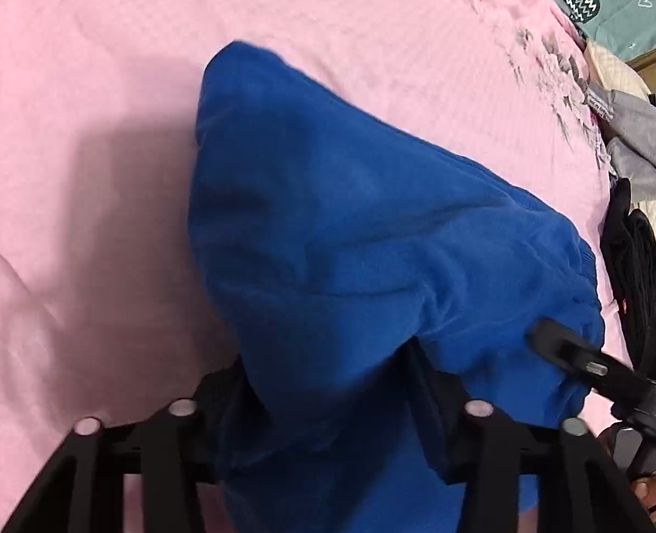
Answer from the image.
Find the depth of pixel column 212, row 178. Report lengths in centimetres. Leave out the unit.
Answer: 9.9
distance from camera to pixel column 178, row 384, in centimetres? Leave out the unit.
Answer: 11.2
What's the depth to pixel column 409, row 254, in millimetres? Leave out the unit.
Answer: 104
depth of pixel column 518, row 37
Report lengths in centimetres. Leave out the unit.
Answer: 30.0
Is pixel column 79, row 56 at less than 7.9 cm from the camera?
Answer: nope
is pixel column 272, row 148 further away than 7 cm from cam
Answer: yep
